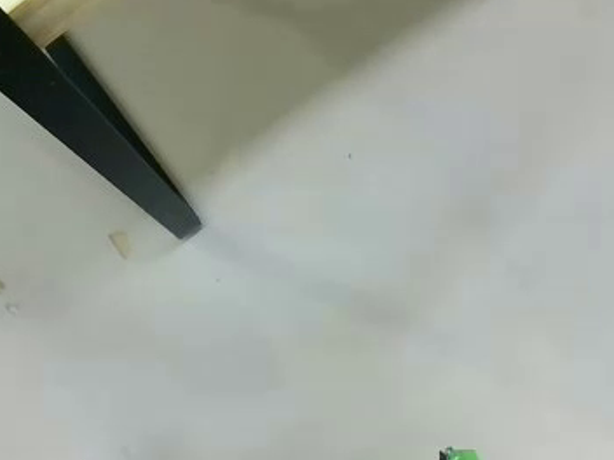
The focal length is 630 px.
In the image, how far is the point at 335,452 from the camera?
230 mm

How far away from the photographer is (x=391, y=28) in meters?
0.27

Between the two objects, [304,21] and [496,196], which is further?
[304,21]

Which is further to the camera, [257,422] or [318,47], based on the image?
[318,47]

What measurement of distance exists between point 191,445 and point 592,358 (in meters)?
0.16

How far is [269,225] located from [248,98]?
56 millimetres

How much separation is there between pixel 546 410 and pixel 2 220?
241mm

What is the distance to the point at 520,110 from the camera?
0.26m

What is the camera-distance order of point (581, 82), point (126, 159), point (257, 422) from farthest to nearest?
point (581, 82) → point (257, 422) → point (126, 159)

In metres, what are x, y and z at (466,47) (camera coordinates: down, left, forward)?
(-0.079, -0.070, 0.262)

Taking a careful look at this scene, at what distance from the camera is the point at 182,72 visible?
26.6 cm

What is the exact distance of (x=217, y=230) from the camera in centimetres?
25.0

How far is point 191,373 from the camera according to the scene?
23.8cm

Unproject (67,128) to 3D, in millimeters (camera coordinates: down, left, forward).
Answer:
(-23, 52, 131)

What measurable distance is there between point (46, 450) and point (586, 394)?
0.724 ft

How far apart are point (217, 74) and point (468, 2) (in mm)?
116

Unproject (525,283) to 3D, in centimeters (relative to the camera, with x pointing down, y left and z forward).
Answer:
(1.9, -8.7, 24.0)

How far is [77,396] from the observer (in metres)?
0.24

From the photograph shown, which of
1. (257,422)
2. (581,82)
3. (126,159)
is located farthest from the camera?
(581,82)

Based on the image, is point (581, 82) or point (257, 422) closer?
point (257, 422)

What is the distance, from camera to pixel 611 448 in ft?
0.74

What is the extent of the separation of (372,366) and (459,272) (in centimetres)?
5.0

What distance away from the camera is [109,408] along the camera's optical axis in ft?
0.78
